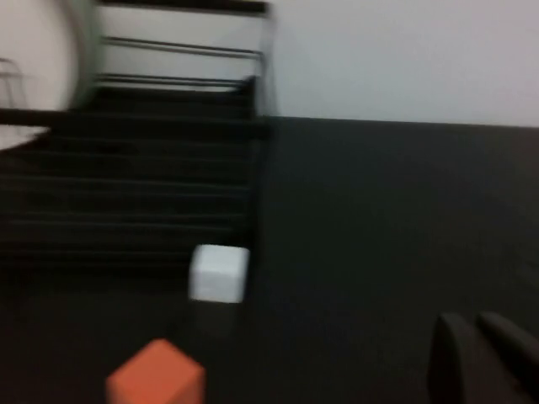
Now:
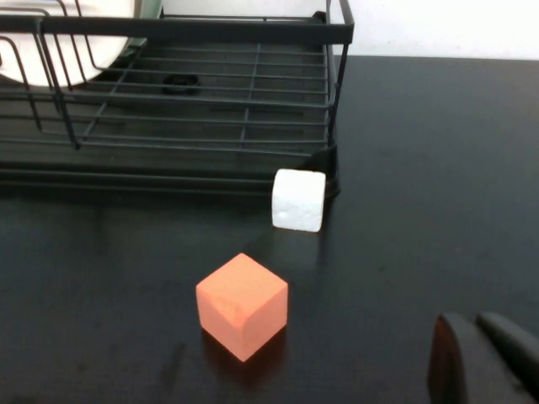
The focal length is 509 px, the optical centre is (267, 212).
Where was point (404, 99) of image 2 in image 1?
[324, 165]
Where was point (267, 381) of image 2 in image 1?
out of view
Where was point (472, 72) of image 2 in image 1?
[384, 138]
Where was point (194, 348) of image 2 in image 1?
out of view
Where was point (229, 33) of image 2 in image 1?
[157, 125]
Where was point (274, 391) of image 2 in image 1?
out of view
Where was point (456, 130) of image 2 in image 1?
[369, 196]
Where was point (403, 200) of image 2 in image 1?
[321, 269]
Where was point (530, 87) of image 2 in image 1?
[434, 153]
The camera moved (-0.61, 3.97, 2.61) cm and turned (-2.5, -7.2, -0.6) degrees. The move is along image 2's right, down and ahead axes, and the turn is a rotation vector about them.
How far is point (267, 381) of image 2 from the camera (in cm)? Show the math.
Match in image 1: out of view, so can't triangulate
Estimated depth ≈ 27.8 cm
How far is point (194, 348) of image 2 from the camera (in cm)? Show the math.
Match in image 1: out of view, so can't triangulate
Estimated depth ≈ 29.4 cm
